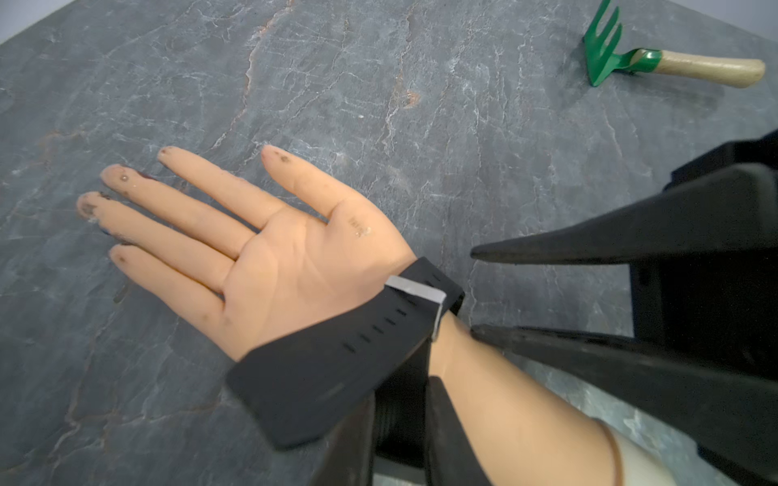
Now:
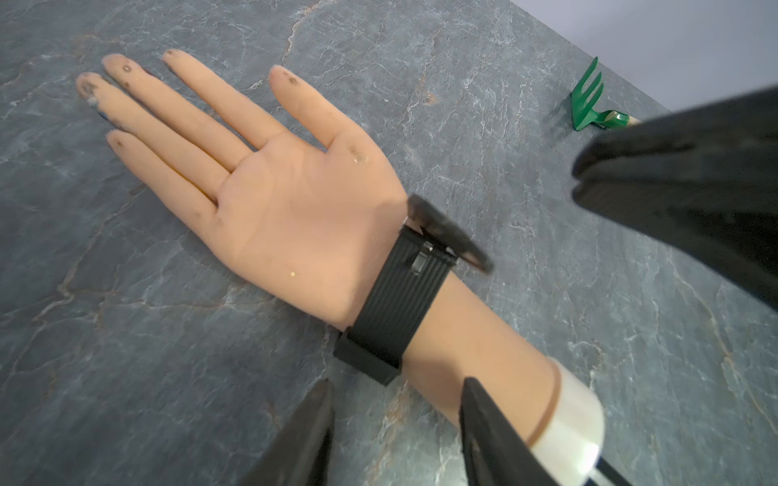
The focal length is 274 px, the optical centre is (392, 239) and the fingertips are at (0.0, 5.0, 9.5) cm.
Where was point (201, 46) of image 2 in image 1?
[159, 112]
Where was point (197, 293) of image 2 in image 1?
[192, 395]
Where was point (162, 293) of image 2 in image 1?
[159, 403]
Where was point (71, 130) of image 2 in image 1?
[51, 246]
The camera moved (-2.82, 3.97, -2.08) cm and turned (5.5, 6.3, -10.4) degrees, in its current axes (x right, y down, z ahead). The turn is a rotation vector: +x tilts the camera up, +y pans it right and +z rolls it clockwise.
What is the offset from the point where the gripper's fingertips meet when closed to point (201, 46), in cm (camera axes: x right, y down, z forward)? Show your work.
Same point in image 1: (159, 112)
Lens distortion: small
Corrected for the turn = (159, 112) rotated by (-5.5, -6.3, 10.4) degrees = (142, 88)
Parallax in x = 142 − 201 = -59 px
Pixels from centre = 142 − 392 = -250 px
Depth = (focal length × move right − pixels from centre × move ahead) / parallax = (274 × (-2.82) − (-250) × (-2.08)) / (-59) = (-772.68 − 520) / (-59) = -1292.68 / (-59) = 21.9 cm
Right of the camera ≈ -15.3 cm
Down from the camera ≈ -14.5 cm
From the fingertips = (right, down, depth) − fingertips = (-15.3, -14.5, 21.9) − (0.0, 5.0, 9.5) = (-15.3, -19.5, 12.4) cm
Would closing now pinch that exact spot? no
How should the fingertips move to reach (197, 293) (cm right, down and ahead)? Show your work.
Same point in image 1: (192, 395)
Lens distortion: small
Corrected for the turn = (192, 395) rotated by (-5.5, -6.3, 10.4) degrees = (94, 401)
Parallax in y = 401 − 293 = 108 px
Pixels from centre = 401 − 239 = 162 px
Depth = (focal length × move down − pixels from centre × move ahead) / parallax = (274 × 3.97 − 162 × (-2.08)) / 108 = (1087.78 − (-336.96)) / 108 = 1424.74 / 108 = 13.2 cm
Right of the camera ≈ -9.5 cm
Down from the camera ≈ 2.4 cm
From the fingertips = (right, down, depth) − fingertips = (-9.5, 2.4, 13.2) − (0.0, 5.0, 9.5) = (-9.5, -2.6, 3.7) cm
Would closing now pinch that exact spot? no
